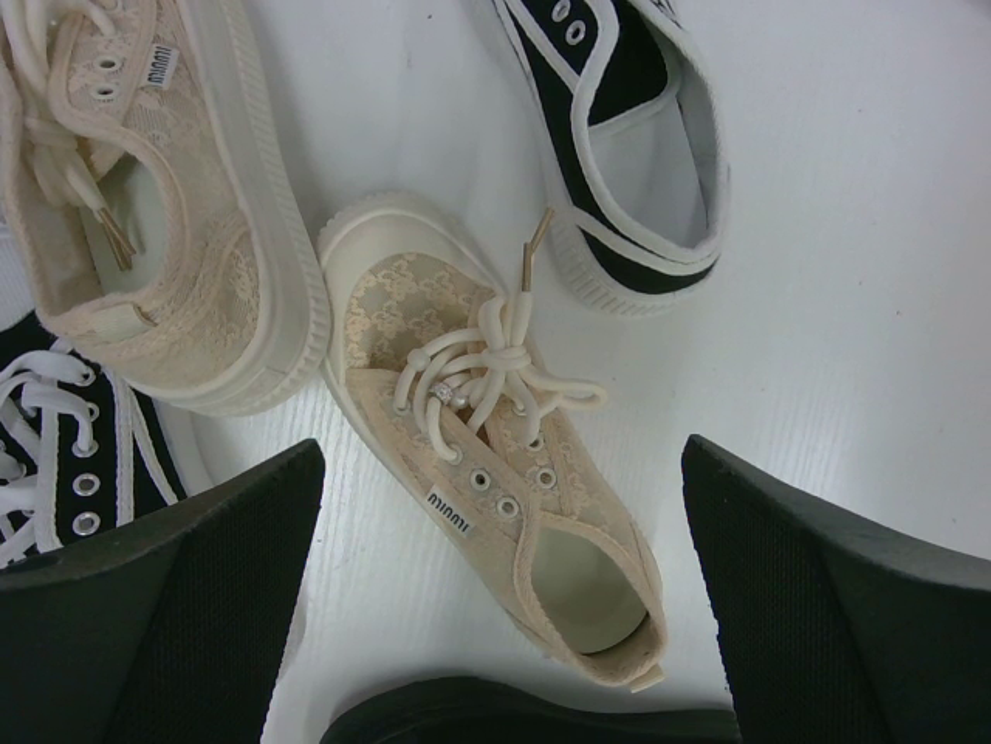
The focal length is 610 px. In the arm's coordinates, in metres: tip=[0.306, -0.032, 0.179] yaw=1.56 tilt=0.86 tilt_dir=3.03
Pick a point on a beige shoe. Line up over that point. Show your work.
Beige shoe: at (431, 349)
Where the gripper would land: (469, 414)
Error right in the picture ≈ -0.015 m
Error up in the picture ≈ 0.027 m
Picture right, in the arm's axes = (cos(yaw), sin(yaw)) = (cos(1.56), sin(1.56)) = (0.011, 1.000)
Picture up, in the arm's axes = (-sin(yaw), cos(yaw)) = (-1.000, 0.011)
Move = error right * picture right + error up * picture up = -0.015 * (0.011, 1.000) + 0.027 * (-1.000, 0.011) = (-0.027, -0.015) m
Target = tip + move = (0.306, -0.032) + (-0.027, -0.015) = (0.279, -0.047) m
Length of the move = sqrt((-0.027)^2 + (-0.015)^2) = 0.031 m
Lined up before moving (within 0.02 m)? 0.031 >= 0.02, so no
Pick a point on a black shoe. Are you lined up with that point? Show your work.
Black shoe: at (456, 709)
Where the gripper would land: (469, 414)
Error right in the picture ≈ -0.004 m
Error up in the picture ≈ -0.152 m
Picture right, in the arm's axes = (cos(yaw), sin(yaw)) = (cos(1.56), sin(1.56)) = (0.011, 1.000)
Picture up, in the arm's axes = (-sin(yaw), cos(yaw)) = (-1.000, 0.011)
Move = error right * picture right + error up * picture up = -0.004 * (0.011, 1.000) + (-0.152) * (-1.000, 0.011) = (0.152, -0.006) m
Target = tip + move = (0.306, -0.032) + (0.152, -0.006) = (0.458, -0.038) m
Length of the move = sqrt(0.152^2 + (-0.006)^2) = 0.152 m
Lined up (within 0.02 m)? 0.152 >= 0.02, so no
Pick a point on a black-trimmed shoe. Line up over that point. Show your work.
Black-trimmed shoe: at (630, 140)
Where the gripper would land: (469, 414)
Error right in the picture ≈ 0.081 m
Error up in the picture ≈ 0.128 m
Picture right, in the arm's axes = (cos(yaw), sin(yaw)) = (cos(1.56), sin(1.56)) = (0.011, 1.000)
Picture up, in the arm's axes = (-sin(yaw), cos(yaw)) = (-1.000, 0.011)
Move = error right * picture right + error up * picture up = 0.081 * (0.011, 1.000) + 0.128 * (-1.000, 0.011) = (-0.127, 0.082) m
Target = tip + move = (0.306, -0.032) + (-0.127, 0.082) = (0.179, 0.050) m
Length of the move = sqrt((-0.127)^2 + 0.082^2) = 0.151 m
Lined up before moving (within 0.02 m)? 0.151 >= 0.02, so no
